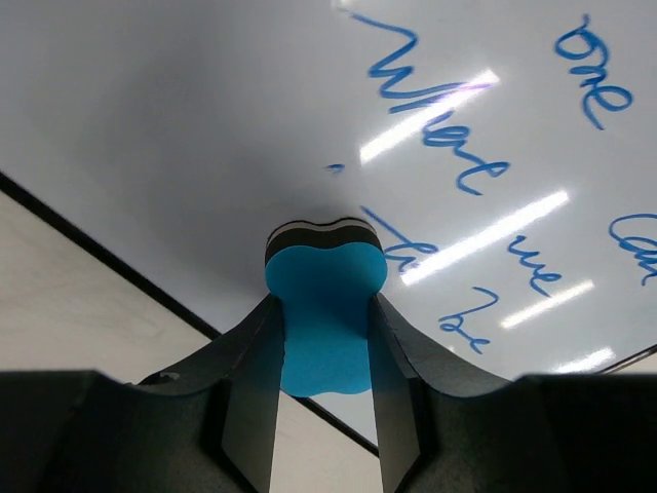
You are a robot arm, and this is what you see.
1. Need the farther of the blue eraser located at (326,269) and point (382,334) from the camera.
The blue eraser located at (326,269)
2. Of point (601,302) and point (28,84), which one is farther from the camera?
Point (601,302)
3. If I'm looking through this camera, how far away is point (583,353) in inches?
Approximately 7.8 inches
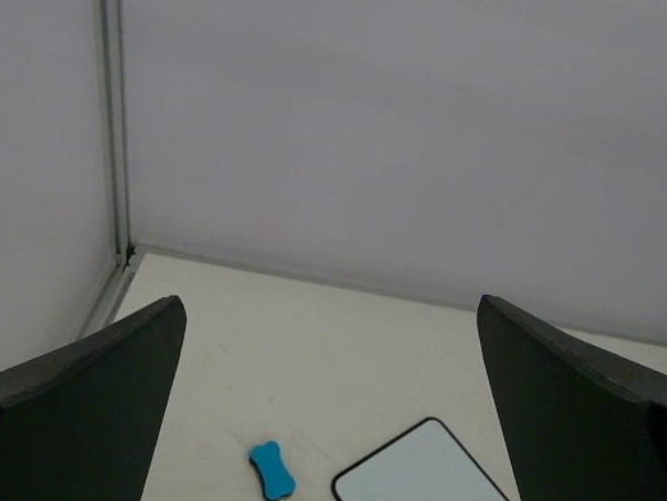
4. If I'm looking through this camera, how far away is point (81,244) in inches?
Approximately 29.5 inches
